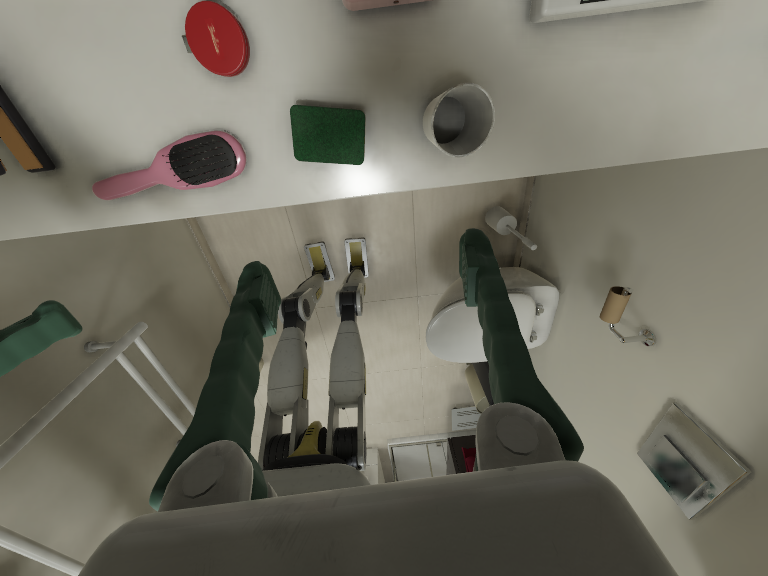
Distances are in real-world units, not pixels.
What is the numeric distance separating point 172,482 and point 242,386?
37mm

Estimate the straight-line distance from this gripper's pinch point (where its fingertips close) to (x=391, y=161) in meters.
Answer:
0.295

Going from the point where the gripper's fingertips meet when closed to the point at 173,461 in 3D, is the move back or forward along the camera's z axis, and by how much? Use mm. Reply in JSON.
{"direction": "back", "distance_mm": 102}

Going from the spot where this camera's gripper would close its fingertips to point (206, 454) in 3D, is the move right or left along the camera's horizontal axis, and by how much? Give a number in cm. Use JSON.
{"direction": "left", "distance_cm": 3.5}

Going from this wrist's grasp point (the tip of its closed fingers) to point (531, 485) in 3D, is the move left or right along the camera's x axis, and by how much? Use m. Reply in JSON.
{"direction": "right", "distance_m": 0.037}

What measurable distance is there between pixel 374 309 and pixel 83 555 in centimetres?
130.8

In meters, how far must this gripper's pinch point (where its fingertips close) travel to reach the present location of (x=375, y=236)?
1.252

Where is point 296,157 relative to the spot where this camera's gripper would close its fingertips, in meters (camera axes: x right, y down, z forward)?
(-0.107, -0.164, 0.199)

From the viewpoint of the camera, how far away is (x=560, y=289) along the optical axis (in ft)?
3.756

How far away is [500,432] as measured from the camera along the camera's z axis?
66 millimetres

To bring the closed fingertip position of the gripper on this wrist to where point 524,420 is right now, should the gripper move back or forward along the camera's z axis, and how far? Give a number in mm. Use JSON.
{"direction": "back", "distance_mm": 109}

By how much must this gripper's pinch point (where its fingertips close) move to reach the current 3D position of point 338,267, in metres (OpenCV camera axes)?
(-0.233, -0.097, 1.310)

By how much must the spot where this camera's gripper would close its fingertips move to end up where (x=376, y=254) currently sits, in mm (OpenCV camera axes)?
(-28, -164, 1280)

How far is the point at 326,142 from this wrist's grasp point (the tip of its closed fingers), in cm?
27.0

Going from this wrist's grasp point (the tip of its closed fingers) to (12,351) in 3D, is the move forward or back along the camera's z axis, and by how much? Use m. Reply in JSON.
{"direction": "forward", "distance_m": 0.029}

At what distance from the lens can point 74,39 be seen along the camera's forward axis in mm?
326

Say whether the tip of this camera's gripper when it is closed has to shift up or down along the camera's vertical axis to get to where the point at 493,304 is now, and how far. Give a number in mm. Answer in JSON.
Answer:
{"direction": "down", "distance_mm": 19}

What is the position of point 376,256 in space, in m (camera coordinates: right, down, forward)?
(-0.040, -0.166, 1.462)

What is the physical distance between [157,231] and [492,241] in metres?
1.503

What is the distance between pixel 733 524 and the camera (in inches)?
24.34
